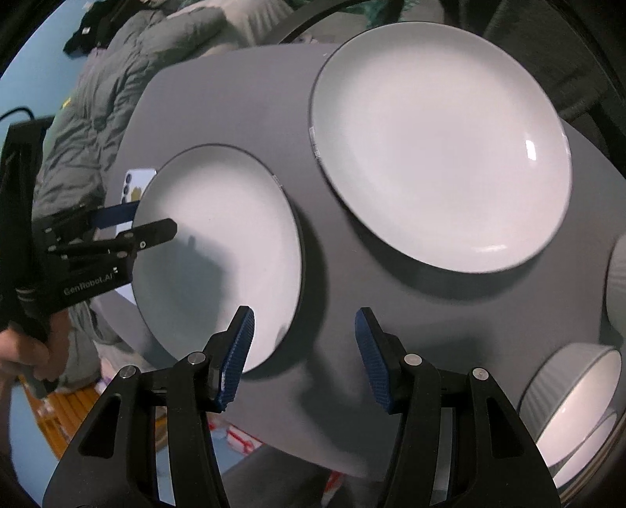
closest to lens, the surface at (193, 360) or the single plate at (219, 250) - the surface at (193, 360)
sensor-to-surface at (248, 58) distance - 180 millimeters
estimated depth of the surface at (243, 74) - 182 millimeters
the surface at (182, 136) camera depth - 202 millimeters
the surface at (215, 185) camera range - 182 millimeters
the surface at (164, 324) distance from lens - 191 millimeters
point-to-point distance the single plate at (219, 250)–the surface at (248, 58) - 198 millimeters
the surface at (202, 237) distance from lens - 189 millimeters
